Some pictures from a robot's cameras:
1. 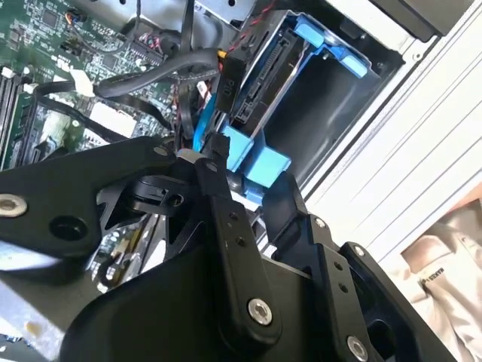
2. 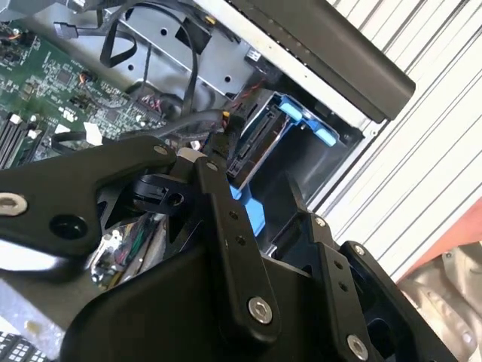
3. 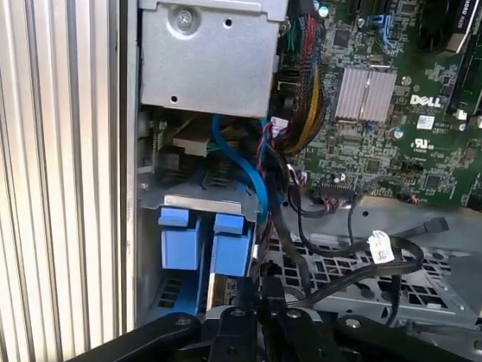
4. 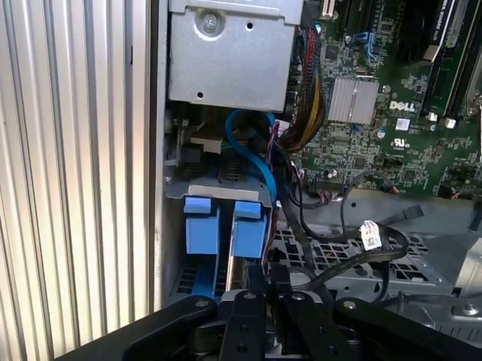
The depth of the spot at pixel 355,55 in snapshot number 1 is 167 mm.
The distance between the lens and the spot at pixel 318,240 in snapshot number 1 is 109 mm.
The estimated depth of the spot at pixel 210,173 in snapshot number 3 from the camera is 242 mm.
